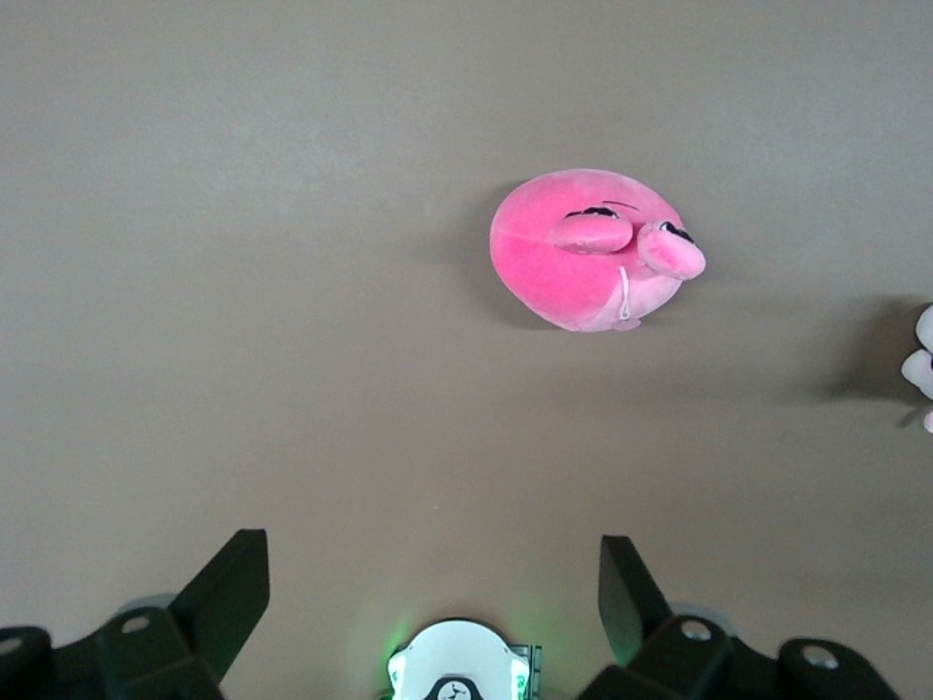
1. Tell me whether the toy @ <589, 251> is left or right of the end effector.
Pretty sure it's right.
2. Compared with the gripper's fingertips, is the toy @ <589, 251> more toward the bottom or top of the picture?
The toy @ <589, 251> is closer to the top edge than the gripper's fingertips.
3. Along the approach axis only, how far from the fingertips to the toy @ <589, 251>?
Around 0.299 m to go.
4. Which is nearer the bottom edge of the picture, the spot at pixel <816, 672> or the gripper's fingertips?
The spot at pixel <816, 672> is nearer the bottom of the picture than the gripper's fingertips.
